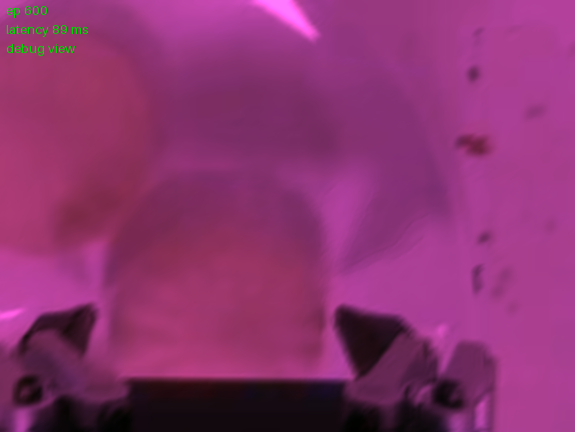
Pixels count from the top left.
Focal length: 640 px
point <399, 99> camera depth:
24.8 cm
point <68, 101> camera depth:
21.8 cm
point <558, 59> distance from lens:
28.3 cm
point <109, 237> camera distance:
23.8 cm
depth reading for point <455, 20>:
27.0 cm
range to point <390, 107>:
24.8 cm
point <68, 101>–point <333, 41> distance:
10.2 cm
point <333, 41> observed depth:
24.1 cm
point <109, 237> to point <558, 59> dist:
20.1 cm
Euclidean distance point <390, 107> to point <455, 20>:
5.4 cm
